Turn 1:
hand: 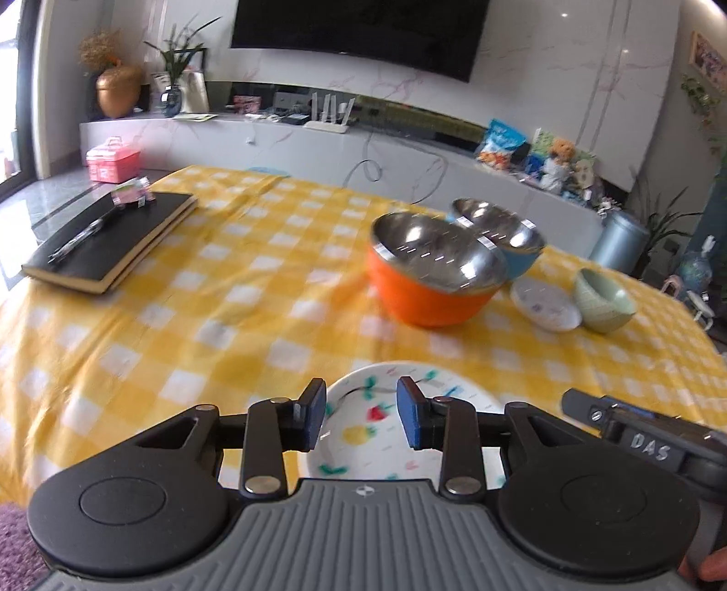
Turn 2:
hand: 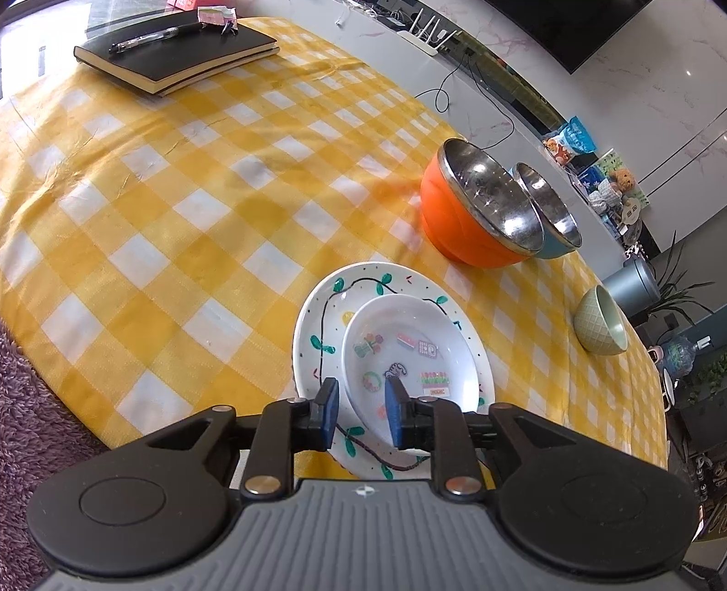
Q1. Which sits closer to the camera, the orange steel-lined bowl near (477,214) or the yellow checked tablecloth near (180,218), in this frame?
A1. yellow checked tablecloth

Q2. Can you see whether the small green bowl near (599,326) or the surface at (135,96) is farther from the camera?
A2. small green bowl near (599,326)

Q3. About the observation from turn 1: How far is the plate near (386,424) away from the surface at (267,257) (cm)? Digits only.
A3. 22.6

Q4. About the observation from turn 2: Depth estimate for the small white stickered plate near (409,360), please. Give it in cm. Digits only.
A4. 20.6

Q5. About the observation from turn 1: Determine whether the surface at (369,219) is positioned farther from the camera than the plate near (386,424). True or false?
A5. true

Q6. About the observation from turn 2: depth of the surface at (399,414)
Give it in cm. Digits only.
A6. 10.6

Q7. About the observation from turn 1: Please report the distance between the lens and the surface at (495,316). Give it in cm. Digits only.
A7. 35.3

